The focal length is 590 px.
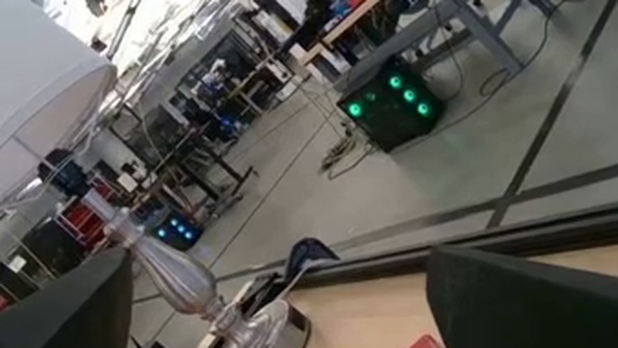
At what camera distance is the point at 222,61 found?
498.0 cm

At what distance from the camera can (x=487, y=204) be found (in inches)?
97.72

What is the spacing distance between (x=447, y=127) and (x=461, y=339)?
3400 millimetres

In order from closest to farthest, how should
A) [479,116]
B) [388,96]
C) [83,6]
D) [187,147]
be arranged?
[479,116], [388,96], [83,6], [187,147]

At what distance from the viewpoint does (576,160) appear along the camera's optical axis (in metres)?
2.252

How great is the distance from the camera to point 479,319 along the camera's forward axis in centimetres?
9.4

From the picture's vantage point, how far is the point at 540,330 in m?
0.080

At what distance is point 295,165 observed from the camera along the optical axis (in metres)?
5.086

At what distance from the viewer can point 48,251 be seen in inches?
173.33

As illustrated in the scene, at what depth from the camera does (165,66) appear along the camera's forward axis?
15.837ft

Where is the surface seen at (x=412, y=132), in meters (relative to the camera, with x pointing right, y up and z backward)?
(0.599, 0.246, -3.648)

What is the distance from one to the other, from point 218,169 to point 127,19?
1465mm

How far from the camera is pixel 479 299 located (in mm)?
93

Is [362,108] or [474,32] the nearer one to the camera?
[474,32]

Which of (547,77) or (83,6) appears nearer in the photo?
(547,77)

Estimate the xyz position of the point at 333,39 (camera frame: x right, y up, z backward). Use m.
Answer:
(0.121, 0.725, -3.244)

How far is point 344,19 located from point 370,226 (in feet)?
3.559

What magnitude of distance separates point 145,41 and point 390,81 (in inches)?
90.19

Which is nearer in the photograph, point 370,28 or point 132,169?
point 370,28

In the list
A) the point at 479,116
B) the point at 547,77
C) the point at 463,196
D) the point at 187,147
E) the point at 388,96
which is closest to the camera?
the point at 463,196

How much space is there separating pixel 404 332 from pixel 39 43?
439mm

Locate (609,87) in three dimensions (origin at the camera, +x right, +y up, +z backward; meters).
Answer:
(1.161, 0.340, -2.474)

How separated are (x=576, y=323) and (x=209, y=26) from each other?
5.012m
